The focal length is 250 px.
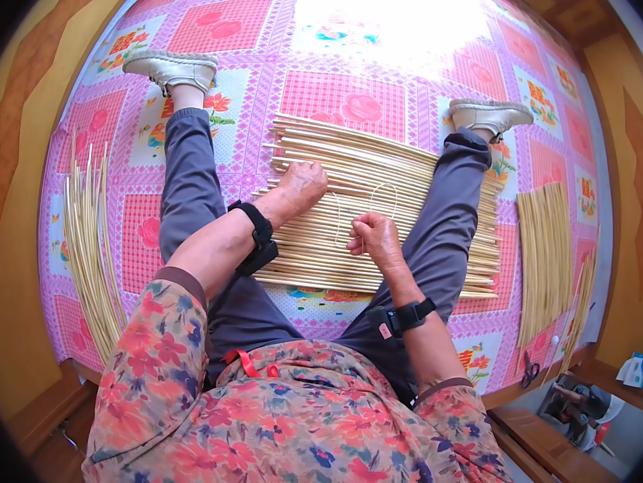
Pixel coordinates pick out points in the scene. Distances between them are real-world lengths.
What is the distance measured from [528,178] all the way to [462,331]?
1.698 ft

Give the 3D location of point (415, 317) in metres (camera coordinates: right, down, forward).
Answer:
(0.134, 0.110, 0.327)

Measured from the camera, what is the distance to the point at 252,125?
0.483m

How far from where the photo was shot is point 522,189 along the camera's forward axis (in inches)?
21.72

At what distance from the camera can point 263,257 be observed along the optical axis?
36.6 centimetres

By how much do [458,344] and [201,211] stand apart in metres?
0.675

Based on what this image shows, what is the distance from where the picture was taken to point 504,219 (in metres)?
0.545

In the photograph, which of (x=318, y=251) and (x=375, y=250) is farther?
(x=318, y=251)

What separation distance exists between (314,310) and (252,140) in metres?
0.387

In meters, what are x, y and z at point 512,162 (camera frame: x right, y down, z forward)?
(0.562, -0.236, 0.543)

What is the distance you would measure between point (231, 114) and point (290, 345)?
0.489 meters

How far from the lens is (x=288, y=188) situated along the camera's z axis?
0.394 m

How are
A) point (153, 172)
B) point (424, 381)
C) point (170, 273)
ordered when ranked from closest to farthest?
point (170, 273) → point (424, 381) → point (153, 172)

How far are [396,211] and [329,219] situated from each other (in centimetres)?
14.5

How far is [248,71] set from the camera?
0.469 m

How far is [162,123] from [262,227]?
0.435 m

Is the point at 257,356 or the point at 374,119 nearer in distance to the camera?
the point at 257,356

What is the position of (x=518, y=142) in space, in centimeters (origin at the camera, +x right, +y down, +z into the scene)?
(60.9, -30.8, 54.2)

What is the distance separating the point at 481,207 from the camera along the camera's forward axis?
0.532 m

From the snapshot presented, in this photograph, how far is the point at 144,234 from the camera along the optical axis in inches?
19.31

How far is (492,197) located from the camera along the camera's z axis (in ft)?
1.734

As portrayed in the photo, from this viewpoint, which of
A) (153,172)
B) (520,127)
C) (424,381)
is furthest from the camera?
(520,127)

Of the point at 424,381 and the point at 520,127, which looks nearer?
the point at 424,381
